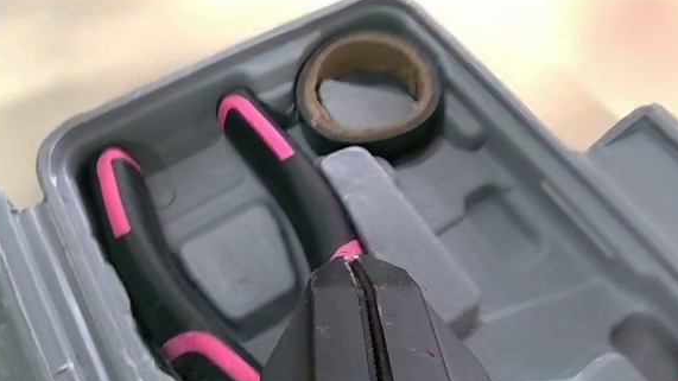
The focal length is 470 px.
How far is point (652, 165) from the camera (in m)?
0.111
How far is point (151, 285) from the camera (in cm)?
10.5
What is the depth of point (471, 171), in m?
0.126
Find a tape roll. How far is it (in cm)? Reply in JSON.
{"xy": [362, 52], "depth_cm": 13.9}
